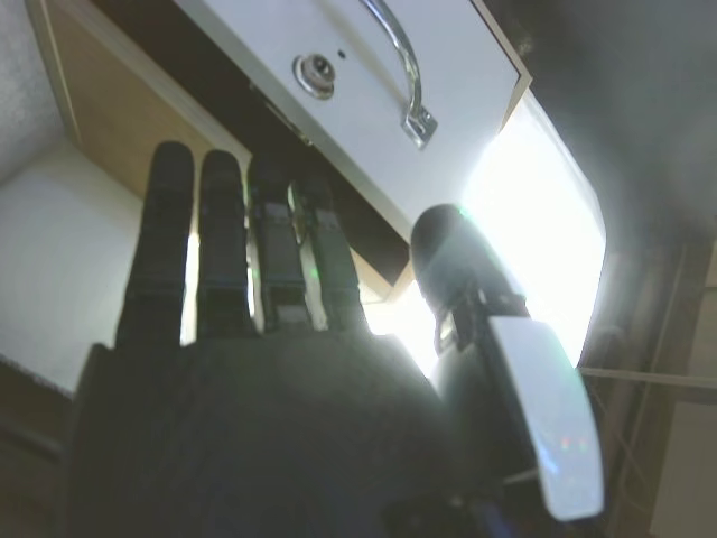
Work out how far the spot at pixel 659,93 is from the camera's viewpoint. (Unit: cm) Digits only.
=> 64.9
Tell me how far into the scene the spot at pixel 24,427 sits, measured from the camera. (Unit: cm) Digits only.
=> 36.3
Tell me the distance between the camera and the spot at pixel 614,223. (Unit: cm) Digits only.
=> 86.8
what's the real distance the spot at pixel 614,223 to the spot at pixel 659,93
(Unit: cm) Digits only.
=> 31.2
